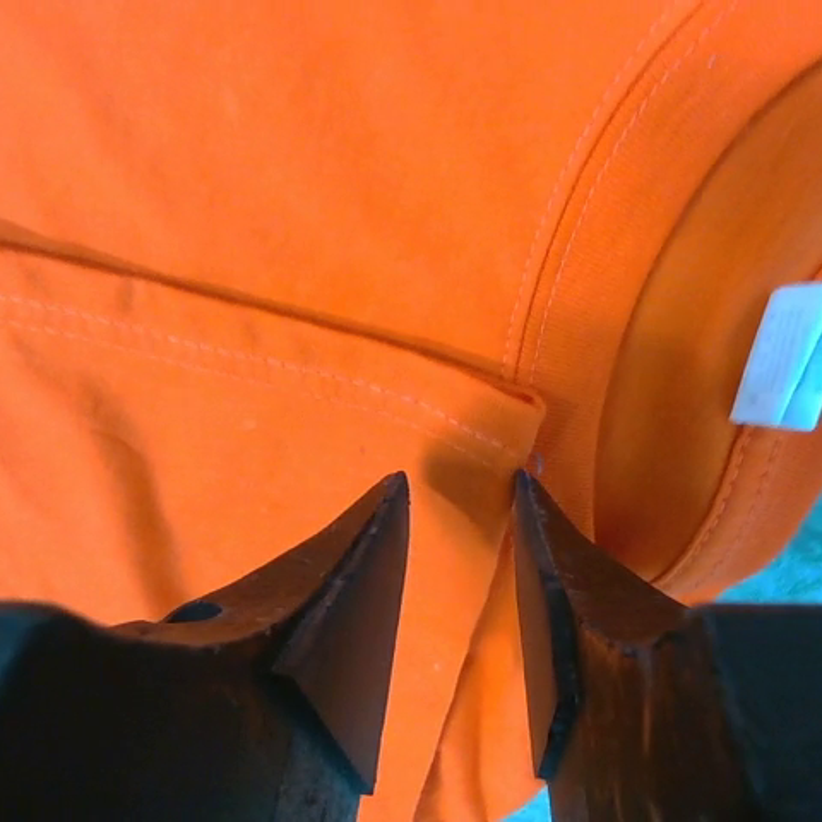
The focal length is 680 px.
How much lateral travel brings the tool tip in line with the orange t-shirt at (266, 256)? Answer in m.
Estimate: 0.040 m left.
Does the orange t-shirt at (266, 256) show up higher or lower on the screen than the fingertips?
In the camera image, the orange t-shirt at (266, 256) appears higher than the fingertips.
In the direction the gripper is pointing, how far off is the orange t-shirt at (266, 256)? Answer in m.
Estimated 0.033 m.
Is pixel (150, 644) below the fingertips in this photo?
Yes.
